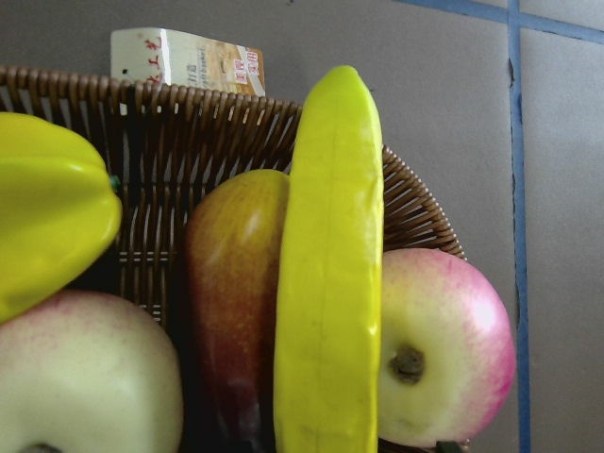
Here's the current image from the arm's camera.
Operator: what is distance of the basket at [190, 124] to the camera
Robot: 17.7 centimeters
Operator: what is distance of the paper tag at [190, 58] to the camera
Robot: 20.7 centimeters
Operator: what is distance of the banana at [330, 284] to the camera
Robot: 13.0 centimeters
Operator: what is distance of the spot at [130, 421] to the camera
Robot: 12.8 centimeters
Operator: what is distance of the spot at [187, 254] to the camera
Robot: 16.7 centimeters
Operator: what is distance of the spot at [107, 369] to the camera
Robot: 13.0 centimeters
